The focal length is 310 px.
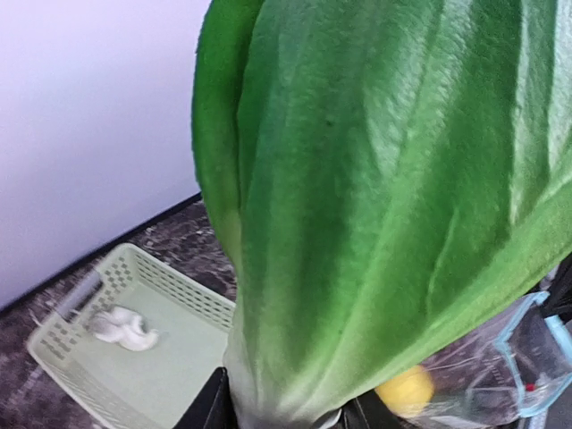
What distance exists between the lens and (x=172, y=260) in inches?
19.25

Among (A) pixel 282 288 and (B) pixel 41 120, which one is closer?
(A) pixel 282 288

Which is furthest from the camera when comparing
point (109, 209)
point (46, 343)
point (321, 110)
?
point (109, 209)

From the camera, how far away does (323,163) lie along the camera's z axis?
0.053 metres

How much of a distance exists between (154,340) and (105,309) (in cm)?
8.0

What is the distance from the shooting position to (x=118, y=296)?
1.324 ft

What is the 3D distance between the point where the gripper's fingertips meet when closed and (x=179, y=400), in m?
0.326

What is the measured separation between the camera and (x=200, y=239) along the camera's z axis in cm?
53.3

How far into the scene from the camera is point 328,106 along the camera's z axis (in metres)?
0.051

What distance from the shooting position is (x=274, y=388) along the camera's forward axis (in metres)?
0.063

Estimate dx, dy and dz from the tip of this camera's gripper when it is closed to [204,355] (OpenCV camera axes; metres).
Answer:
(-0.104, 0.137, 0.290)

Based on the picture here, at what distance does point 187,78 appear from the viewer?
45.1cm

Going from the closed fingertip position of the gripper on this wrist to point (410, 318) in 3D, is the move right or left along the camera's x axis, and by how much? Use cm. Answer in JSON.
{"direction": "right", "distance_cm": 2.5}

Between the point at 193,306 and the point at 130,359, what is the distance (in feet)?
0.397

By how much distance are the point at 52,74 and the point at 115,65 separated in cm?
9.2

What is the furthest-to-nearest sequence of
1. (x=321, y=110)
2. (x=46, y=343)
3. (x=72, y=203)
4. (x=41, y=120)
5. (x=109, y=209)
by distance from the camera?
1. (x=109, y=209)
2. (x=72, y=203)
3. (x=41, y=120)
4. (x=46, y=343)
5. (x=321, y=110)

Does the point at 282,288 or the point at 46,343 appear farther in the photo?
the point at 46,343

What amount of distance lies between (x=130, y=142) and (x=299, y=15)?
465mm

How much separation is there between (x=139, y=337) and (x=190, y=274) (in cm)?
14.3

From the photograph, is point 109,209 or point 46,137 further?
point 109,209

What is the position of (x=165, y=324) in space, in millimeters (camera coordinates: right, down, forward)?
(-162, 157, 403)

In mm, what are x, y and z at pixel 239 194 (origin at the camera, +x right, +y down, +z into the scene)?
(-8, -4, 63)

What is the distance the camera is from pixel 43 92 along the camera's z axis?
11.10 inches

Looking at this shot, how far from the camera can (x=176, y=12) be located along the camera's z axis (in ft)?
1.175

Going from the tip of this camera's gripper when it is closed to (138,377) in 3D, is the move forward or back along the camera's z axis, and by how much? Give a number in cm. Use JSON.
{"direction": "forward", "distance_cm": 24.5}

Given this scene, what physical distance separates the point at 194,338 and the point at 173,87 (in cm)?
38.4

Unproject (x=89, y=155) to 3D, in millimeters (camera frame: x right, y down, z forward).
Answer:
(-280, -90, 391)
